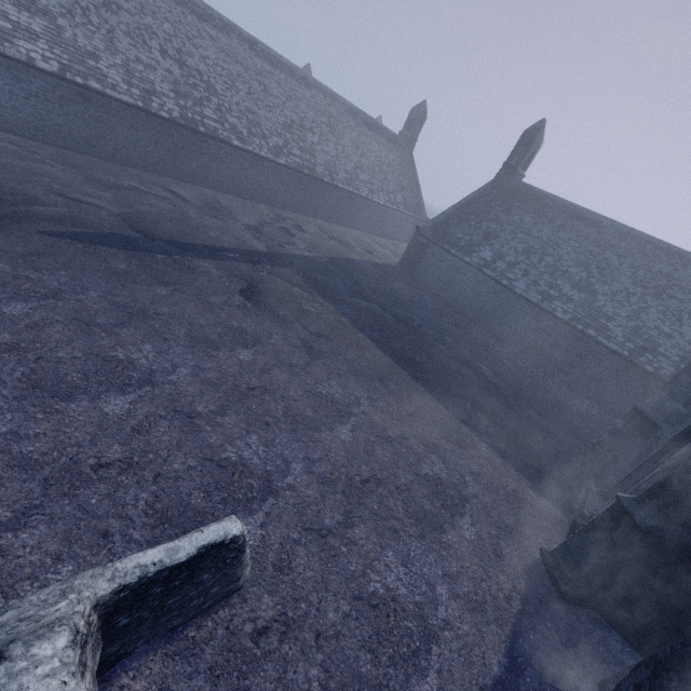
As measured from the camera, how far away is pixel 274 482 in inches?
250

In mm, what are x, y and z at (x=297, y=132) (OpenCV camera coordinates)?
(-3574, -15864, 25703)

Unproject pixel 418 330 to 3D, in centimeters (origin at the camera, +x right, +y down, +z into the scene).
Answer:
(348, -70, 1650)

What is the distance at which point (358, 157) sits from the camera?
31.1 metres

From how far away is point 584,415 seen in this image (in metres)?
16.8

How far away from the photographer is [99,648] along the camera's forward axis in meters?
2.76

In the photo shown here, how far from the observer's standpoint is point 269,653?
431cm

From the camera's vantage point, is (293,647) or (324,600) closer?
(293,647)

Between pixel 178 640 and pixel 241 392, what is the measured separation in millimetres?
4561

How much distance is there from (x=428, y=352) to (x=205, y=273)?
9.27 m

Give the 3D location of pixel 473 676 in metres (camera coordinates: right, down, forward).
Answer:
(1.88, 4.88, 5.09)

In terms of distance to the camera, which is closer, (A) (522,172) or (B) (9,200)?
(B) (9,200)

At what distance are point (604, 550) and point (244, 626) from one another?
252 inches

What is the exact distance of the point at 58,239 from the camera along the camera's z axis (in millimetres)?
9875

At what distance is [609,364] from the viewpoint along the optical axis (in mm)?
18641

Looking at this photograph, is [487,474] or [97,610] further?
[487,474]

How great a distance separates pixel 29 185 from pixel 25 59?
701 centimetres

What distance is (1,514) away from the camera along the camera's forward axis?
4.31 meters

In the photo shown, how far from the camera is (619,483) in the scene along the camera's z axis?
401 inches

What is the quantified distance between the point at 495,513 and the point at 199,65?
26.8 metres

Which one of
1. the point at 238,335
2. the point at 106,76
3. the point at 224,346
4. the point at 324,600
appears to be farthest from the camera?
the point at 106,76

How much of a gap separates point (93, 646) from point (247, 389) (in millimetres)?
5570

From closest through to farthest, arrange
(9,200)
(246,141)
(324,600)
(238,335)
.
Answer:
(324,600), (238,335), (9,200), (246,141)
